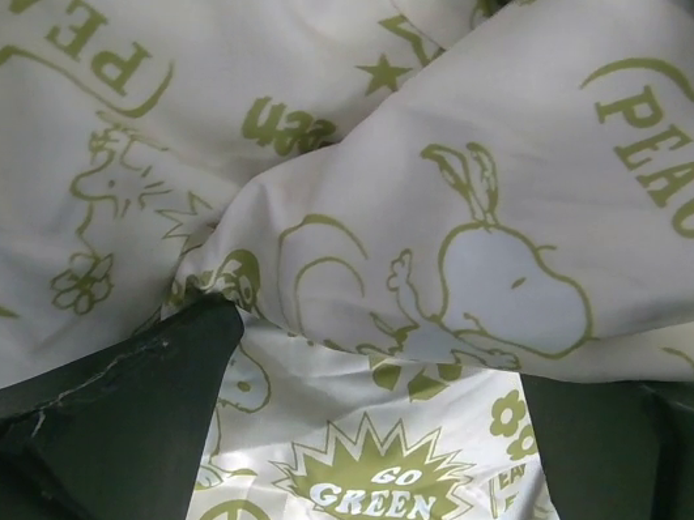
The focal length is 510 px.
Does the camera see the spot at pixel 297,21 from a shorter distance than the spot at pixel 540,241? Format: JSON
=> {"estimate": false}
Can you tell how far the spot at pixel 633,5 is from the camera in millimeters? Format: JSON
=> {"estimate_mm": 91}
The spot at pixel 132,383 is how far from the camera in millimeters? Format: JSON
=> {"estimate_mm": 95}
